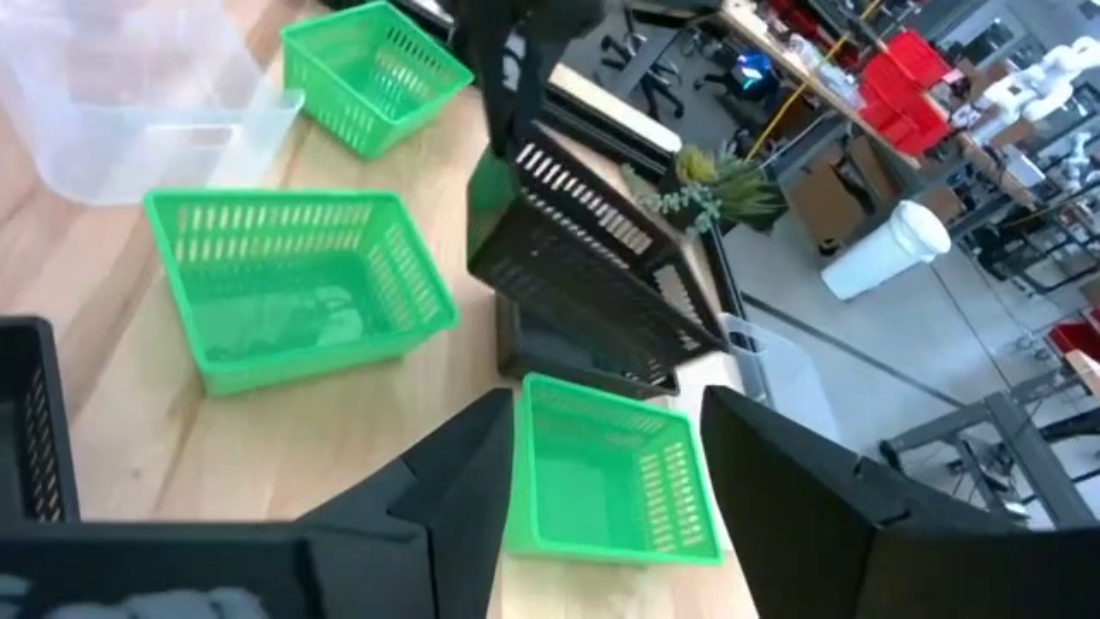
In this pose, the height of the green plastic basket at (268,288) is 5.4 centimeters.
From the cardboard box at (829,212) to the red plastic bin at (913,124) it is 88.9 centimeters.
